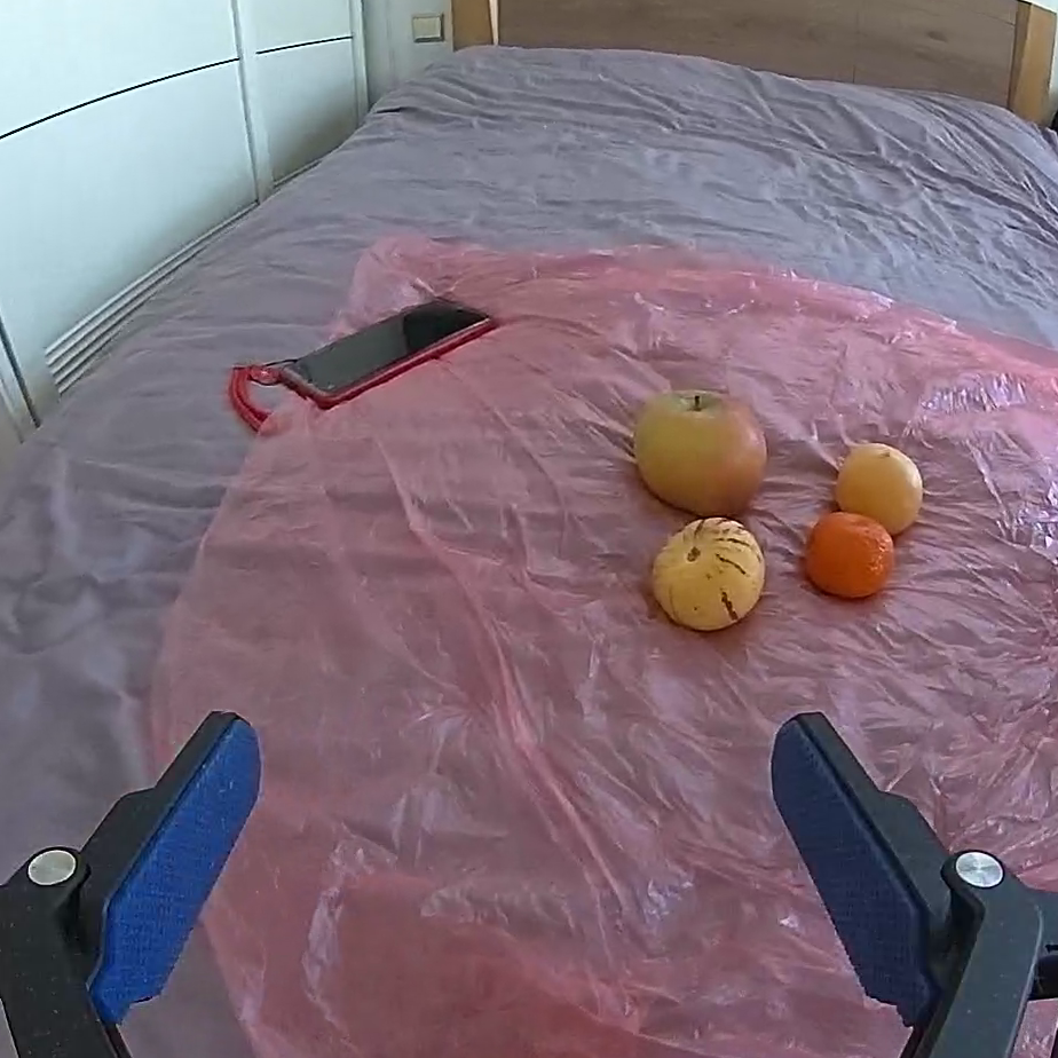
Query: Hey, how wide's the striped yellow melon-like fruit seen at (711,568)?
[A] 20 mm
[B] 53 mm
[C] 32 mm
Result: B
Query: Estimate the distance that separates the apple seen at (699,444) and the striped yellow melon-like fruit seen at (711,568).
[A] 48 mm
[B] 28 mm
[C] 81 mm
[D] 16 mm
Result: C
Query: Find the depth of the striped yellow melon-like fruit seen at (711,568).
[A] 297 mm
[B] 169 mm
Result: A
